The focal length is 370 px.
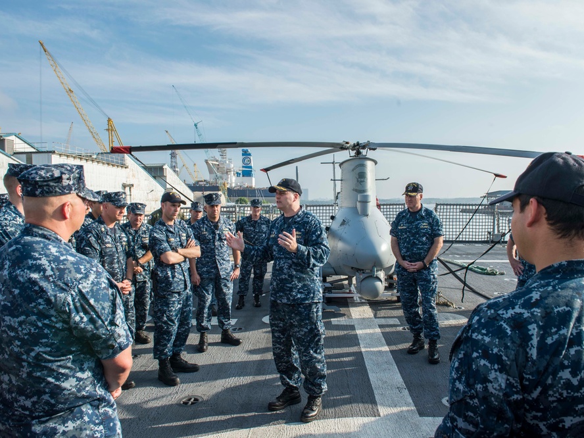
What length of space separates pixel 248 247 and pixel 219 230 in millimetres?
1780

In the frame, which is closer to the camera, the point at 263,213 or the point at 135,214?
the point at 135,214

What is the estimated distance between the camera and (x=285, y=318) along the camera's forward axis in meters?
3.34

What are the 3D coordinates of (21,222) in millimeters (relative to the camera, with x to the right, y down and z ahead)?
(-2548, 34, 3529)

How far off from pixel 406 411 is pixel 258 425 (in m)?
1.26

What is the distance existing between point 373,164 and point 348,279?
81.5 inches

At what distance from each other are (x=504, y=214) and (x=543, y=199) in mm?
15349

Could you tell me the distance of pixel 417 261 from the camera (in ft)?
14.7

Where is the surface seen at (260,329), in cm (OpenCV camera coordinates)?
(-46, 161, 543)

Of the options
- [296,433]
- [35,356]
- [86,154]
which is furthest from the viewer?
[86,154]

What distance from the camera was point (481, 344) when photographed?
1.03 meters

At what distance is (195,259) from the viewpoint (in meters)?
5.11

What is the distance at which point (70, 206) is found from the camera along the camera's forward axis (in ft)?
6.07

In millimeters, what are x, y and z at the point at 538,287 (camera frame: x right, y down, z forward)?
(707, 197, 1053)

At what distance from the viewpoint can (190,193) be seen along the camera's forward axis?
4747cm

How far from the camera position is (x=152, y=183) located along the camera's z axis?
136 ft

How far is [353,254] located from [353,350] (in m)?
1.41

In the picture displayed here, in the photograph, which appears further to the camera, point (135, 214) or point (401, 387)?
point (135, 214)

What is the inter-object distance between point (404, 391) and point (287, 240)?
187 centimetres

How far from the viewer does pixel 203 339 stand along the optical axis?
4677mm

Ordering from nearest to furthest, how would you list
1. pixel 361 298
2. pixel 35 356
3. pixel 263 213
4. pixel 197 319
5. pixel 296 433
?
pixel 35 356 < pixel 296 433 < pixel 197 319 < pixel 361 298 < pixel 263 213

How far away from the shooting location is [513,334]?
1005 millimetres

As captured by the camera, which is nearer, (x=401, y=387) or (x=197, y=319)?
(x=401, y=387)
